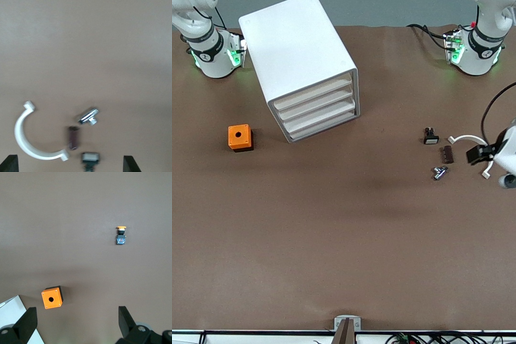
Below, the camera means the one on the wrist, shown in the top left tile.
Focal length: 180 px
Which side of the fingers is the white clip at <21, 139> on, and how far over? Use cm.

16.2 cm to the left.

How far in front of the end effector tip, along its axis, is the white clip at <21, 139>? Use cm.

About 33.8 cm.

